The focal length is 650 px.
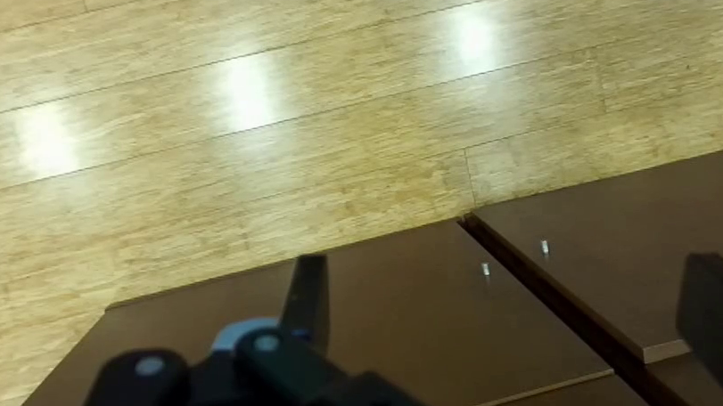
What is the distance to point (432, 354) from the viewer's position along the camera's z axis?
2.437ft

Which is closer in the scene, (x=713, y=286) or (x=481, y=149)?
(x=713, y=286)

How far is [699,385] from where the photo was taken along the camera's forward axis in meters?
0.57

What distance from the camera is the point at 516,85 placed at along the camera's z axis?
4.251 ft

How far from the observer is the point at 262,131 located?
1271mm

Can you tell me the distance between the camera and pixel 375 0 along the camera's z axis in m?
1.24

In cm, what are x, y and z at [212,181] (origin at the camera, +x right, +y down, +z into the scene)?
(-28.9, -4.2, 128.1)

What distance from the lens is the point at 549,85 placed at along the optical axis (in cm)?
130.0

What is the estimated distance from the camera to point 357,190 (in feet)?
4.30

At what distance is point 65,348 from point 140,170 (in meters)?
0.39

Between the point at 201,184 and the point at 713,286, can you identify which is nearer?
the point at 713,286

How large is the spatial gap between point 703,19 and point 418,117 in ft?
1.98

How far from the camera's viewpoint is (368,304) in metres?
0.95

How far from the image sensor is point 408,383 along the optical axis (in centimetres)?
69.1

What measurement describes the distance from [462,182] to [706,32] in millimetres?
572

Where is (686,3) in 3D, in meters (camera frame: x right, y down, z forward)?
(0.644, -0.396, 1.283)

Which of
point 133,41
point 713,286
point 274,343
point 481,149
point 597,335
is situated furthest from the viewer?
point 481,149

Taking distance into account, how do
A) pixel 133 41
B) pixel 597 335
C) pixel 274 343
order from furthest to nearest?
pixel 133 41
pixel 597 335
pixel 274 343

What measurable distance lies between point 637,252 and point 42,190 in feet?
3.45

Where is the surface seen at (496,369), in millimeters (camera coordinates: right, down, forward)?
(140, 174, 676)

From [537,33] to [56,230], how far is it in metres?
1.01

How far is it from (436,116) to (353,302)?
477mm
